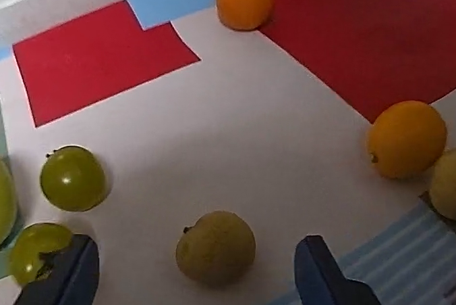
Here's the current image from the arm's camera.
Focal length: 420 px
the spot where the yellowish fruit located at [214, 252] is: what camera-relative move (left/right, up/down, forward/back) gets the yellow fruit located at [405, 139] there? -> Left 8.0 cm, down 3.8 cm, back 1.9 cm
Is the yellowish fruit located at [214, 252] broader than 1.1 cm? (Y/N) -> Y
